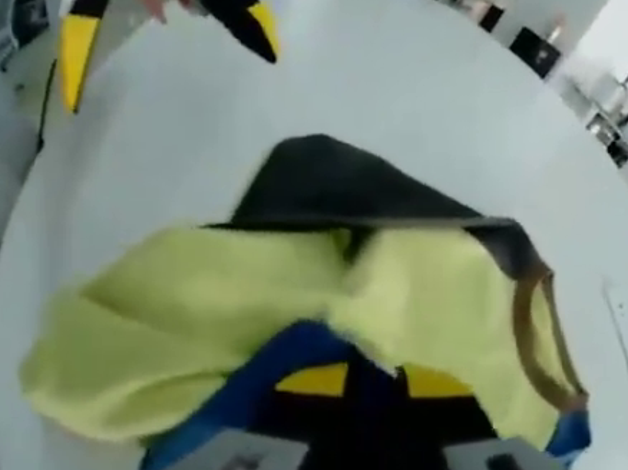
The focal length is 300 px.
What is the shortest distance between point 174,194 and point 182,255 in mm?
88

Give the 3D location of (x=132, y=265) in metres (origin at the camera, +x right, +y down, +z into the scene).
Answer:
(-0.079, 0.013, 0.113)

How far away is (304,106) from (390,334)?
0.729ft

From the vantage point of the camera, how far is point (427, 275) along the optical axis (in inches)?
7.40

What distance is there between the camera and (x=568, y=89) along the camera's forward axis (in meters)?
1.658

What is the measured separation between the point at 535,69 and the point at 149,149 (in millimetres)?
2617

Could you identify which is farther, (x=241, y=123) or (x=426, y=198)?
(x=241, y=123)

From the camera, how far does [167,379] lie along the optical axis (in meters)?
0.097

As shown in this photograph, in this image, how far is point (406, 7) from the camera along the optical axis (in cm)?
75.0

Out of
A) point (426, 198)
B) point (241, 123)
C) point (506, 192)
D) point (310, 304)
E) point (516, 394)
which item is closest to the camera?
point (310, 304)

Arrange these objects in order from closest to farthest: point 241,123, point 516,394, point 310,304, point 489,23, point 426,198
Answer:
point 310,304 < point 516,394 < point 426,198 < point 241,123 < point 489,23

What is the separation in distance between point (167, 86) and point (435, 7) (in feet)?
4.309

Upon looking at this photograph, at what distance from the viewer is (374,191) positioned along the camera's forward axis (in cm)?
19.8

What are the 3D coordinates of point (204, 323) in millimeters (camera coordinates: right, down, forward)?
(-45, 35, 112)

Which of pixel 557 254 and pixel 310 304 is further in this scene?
pixel 557 254

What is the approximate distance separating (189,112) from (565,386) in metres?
0.391

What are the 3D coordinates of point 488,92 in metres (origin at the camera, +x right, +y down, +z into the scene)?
(0.314, -0.270, 0.446)

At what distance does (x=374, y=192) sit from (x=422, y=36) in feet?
1.938

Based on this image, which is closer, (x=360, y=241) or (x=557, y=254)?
(x=360, y=241)

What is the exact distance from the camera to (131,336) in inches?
3.92

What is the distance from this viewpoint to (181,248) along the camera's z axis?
0.396 feet

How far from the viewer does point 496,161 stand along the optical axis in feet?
1.003

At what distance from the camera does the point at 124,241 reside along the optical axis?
0.532 ft
